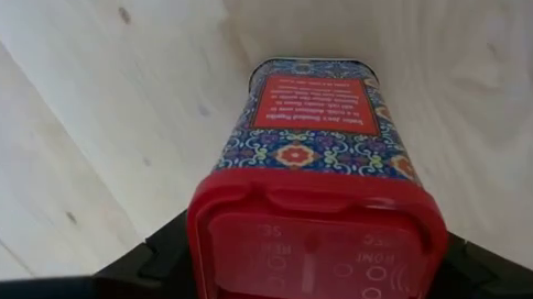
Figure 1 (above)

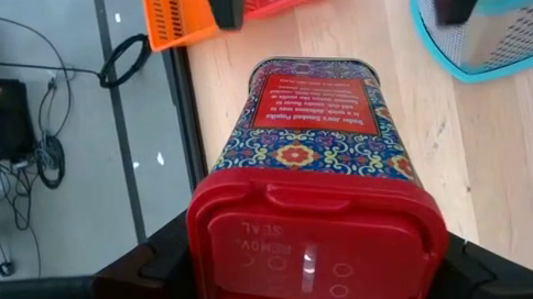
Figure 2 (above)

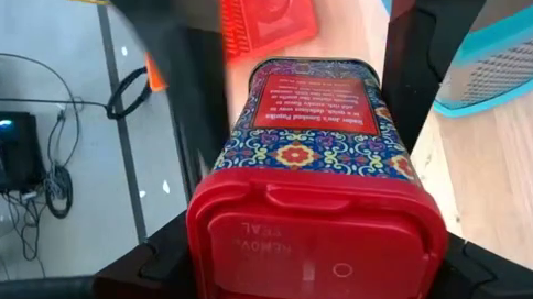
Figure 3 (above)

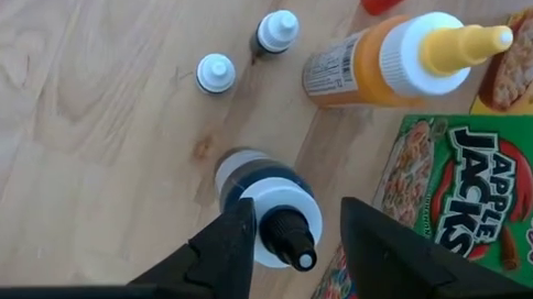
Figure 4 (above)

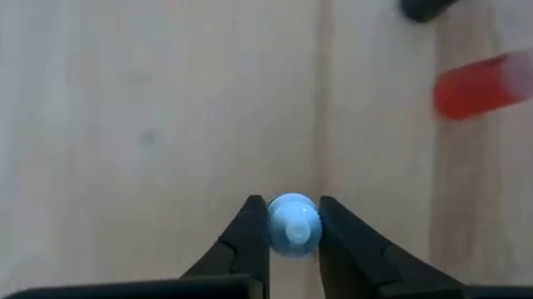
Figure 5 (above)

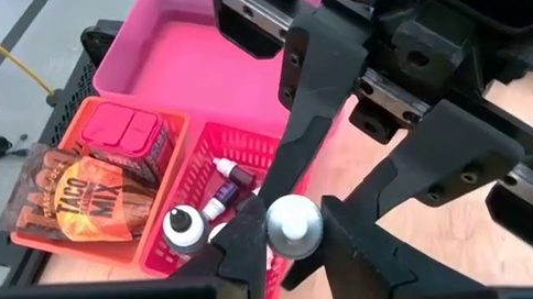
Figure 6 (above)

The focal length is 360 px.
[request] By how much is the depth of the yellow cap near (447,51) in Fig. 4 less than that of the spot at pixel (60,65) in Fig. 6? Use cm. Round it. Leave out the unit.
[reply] 142
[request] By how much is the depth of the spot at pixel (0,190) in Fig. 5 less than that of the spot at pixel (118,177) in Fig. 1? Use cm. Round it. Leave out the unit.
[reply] 4
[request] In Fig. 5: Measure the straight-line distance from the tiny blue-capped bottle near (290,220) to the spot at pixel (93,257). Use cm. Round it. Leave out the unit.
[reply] 8
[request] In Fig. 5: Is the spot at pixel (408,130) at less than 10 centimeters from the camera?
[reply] nope
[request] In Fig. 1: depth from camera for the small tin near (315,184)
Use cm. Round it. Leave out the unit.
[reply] 6
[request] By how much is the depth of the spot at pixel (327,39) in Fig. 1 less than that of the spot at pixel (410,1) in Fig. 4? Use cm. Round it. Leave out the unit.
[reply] 8
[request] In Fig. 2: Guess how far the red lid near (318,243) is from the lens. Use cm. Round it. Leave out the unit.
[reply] 6
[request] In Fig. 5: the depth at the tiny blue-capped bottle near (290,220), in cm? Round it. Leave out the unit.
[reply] 9
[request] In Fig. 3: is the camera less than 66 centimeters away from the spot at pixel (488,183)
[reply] yep
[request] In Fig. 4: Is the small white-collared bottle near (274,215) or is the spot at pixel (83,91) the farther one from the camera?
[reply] spot at pixel (83,91)
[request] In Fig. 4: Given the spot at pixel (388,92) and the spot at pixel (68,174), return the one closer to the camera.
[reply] spot at pixel (388,92)
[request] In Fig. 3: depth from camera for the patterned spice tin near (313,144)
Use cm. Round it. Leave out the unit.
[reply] 7
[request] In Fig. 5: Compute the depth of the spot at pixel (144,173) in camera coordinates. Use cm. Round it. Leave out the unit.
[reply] 13
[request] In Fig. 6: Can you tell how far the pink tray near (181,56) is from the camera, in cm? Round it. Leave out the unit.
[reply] 45
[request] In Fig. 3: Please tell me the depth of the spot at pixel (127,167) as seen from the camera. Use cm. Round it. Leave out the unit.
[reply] 178
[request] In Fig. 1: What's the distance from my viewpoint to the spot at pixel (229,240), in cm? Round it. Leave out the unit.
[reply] 6
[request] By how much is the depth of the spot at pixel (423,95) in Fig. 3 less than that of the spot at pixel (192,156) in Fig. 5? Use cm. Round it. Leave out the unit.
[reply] 4
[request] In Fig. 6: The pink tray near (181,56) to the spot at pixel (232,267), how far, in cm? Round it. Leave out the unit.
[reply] 42
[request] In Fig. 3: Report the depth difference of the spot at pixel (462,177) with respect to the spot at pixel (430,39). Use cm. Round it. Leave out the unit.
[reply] 25
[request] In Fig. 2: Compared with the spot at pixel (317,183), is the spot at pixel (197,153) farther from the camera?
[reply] yep
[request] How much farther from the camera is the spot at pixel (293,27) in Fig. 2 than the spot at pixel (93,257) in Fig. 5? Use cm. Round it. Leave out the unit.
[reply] 27
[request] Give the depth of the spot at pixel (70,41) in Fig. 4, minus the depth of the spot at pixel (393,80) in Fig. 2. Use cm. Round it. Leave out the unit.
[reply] -18
